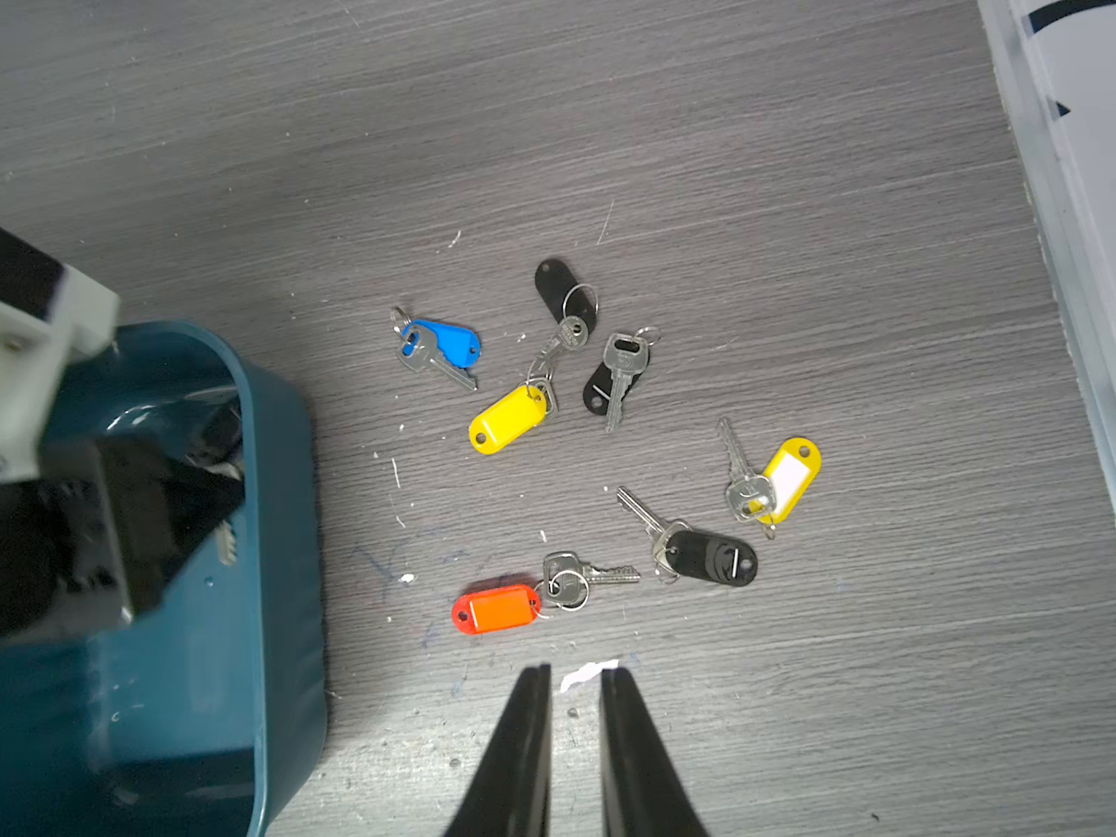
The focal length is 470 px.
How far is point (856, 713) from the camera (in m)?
0.241
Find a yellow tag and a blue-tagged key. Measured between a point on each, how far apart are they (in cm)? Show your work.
Yellow tag: at (517, 413), depth ≈ 26.6 cm
Blue-tagged key: at (462, 347), depth ≈ 27.9 cm
Offset in the image plane ≈ 5.1 cm
Depth offset = 27.9 − 26.6 = 1.3 cm
Distance = √(offset in the image plane² + depth offset²) = √(5.1² + 1.3²) = 5.3 cm
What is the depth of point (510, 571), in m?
0.264
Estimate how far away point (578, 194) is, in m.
0.288
